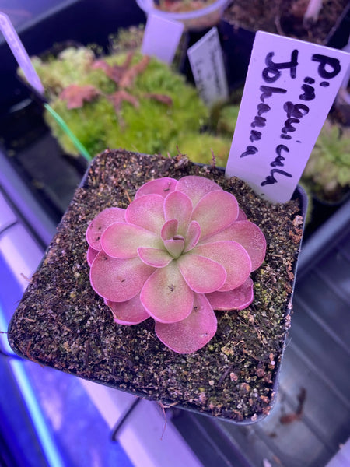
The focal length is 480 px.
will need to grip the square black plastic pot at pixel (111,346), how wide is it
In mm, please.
80mm, roughly.
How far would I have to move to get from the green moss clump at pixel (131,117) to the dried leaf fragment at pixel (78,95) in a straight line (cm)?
Roughly 2.6cm.
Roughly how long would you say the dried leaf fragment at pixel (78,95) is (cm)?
It's 1.8cm long.
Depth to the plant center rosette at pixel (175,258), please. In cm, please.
The depth is 14.4cm.
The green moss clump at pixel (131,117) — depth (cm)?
Looks like 21.7cm.
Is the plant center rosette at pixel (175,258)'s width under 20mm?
No
